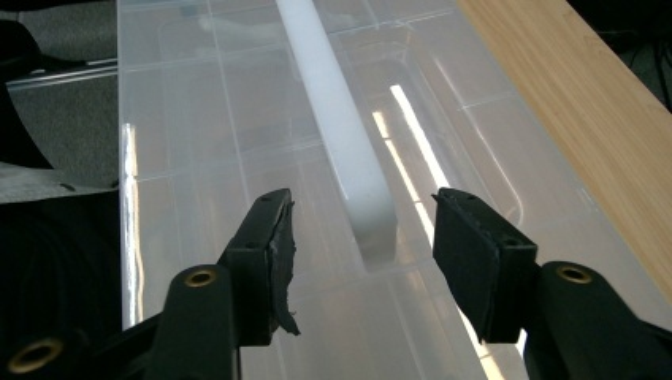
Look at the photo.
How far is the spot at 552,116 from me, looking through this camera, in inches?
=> 15.2 inches
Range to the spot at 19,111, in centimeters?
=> 114.6 centimeters
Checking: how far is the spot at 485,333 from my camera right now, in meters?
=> 0.075 meters
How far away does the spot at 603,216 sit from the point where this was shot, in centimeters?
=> 33.2 centimeters
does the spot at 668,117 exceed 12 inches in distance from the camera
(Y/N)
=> Y
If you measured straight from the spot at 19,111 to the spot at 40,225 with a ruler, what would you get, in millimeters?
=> 1169 millimeters
